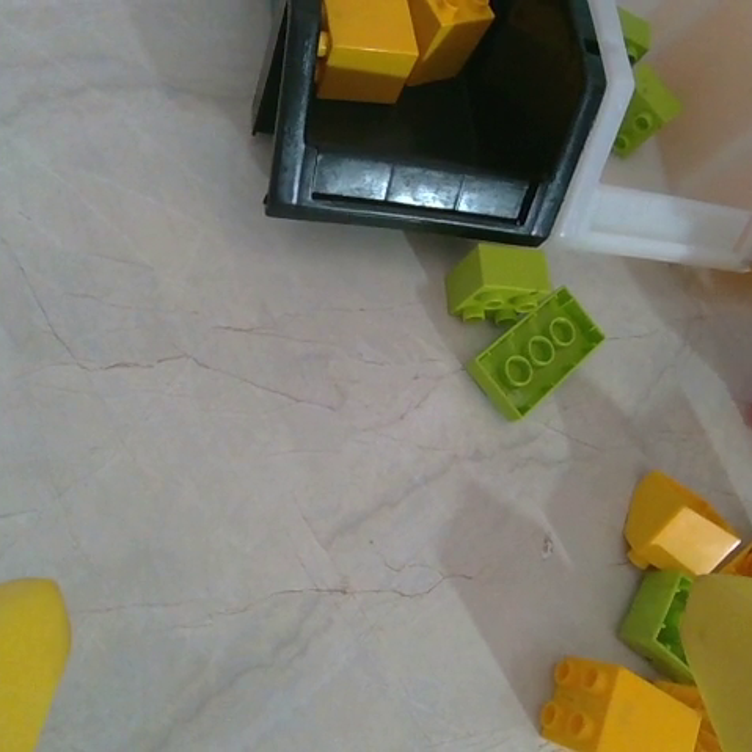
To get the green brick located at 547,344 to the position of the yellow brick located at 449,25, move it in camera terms 0.04 meters left, 0.14 meters up and 0.00 meters back.
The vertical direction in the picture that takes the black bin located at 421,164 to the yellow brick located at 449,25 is up.
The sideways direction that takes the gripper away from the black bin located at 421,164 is left.
